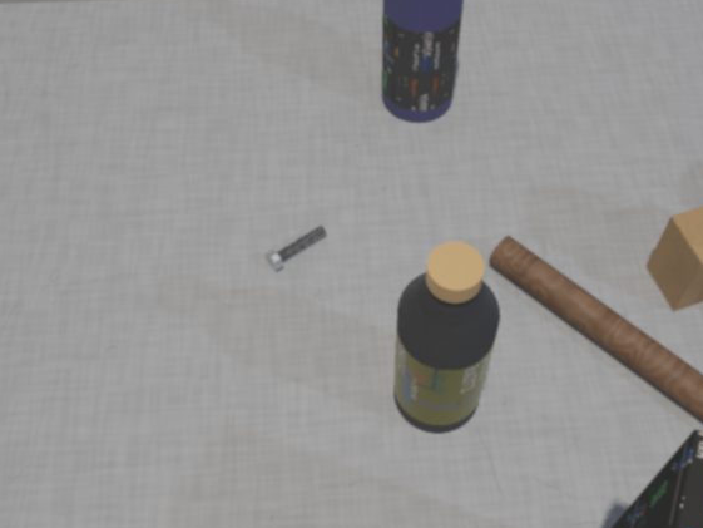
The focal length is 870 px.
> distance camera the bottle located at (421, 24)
I'd estimate 0.626 meters.
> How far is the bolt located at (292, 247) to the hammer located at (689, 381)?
It comes to 0.292 meters.
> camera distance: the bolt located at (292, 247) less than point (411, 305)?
nope
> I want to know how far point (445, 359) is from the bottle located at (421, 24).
They're about 0.271 meters apart.
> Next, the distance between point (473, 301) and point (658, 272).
0.225 meters
